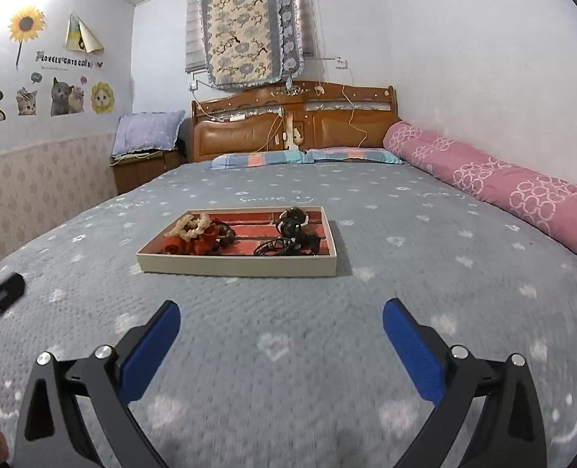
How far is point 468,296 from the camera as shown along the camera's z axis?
10.51 inches

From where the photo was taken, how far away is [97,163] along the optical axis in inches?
60.10

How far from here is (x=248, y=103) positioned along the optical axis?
1.872m

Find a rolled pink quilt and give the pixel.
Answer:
(499,178)

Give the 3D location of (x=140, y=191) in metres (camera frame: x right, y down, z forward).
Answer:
(-0.719, -0.207, 1.034)

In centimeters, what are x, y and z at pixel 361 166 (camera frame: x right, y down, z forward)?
(42.9, -39.3, 135.9)

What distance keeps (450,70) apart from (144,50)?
2661mm

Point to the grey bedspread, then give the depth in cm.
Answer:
(280, 348), 23.5 cm

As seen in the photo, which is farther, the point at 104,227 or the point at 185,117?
the point at 185,117

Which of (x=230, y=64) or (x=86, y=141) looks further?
(x=230, y=64)

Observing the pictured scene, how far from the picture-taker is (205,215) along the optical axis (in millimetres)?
408

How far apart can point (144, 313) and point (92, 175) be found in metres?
1.929

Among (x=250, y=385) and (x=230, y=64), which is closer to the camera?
(x=250, y=385)

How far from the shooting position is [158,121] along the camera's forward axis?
171.4 centimetres

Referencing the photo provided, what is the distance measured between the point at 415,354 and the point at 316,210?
491 mm

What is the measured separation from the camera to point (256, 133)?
1.832m

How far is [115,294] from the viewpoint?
30.8cm

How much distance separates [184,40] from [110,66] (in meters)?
0.762

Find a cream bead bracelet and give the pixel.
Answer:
(191, 225)

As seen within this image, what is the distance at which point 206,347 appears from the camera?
23.4cm
